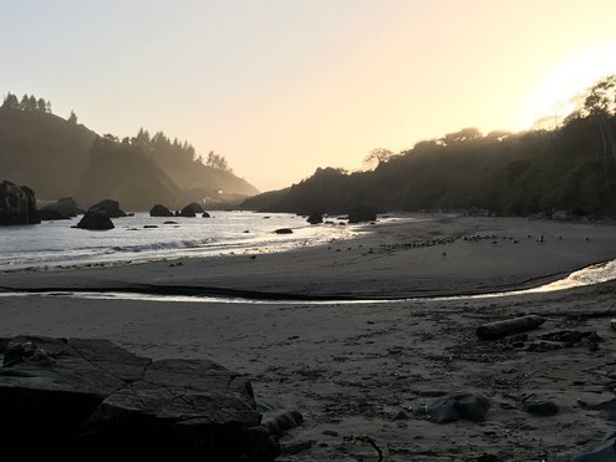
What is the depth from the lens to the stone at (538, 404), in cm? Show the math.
Edges: (522, 399), (558, 411)
True span across the line of sight: about 33.0 cm
Apparent span = sqrt((558 - 522)^2 + (411 - 399)^2) = 38 px
Focal length: about 680 px
Distance = focal length * true span / apparent span = 680 * 33.0 / 38 = 590.5 cm
